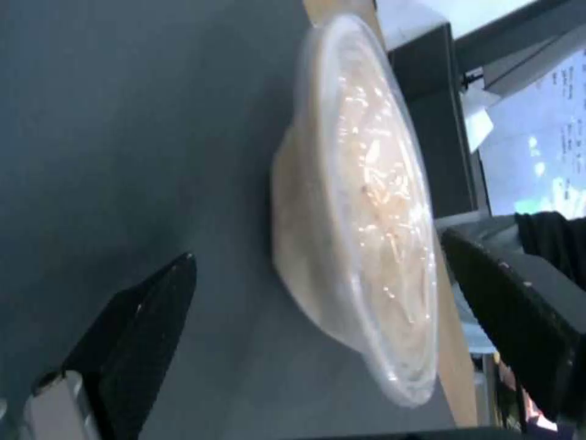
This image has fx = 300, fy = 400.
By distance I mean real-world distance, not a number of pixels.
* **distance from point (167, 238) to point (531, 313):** 5 inches
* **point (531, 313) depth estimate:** 3 inches
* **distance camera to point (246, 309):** 6 inches
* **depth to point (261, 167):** 7 inches
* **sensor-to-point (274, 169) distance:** 7 inches
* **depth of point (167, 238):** 5 inches
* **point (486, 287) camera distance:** 4 inches
